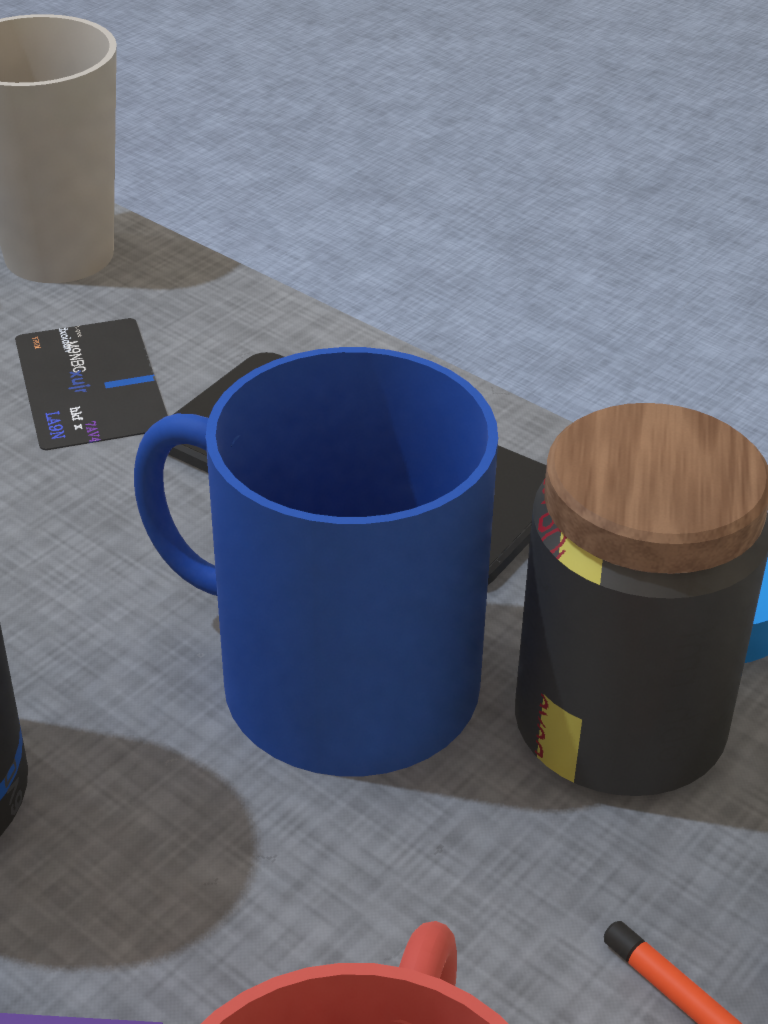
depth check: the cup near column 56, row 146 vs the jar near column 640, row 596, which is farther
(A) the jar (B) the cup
(B)
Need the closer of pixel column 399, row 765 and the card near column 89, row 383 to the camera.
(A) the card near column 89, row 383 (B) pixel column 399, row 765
(B)
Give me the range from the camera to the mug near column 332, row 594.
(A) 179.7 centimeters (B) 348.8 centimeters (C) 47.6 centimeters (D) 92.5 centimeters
(C)
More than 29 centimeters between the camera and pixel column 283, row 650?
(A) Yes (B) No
(A)
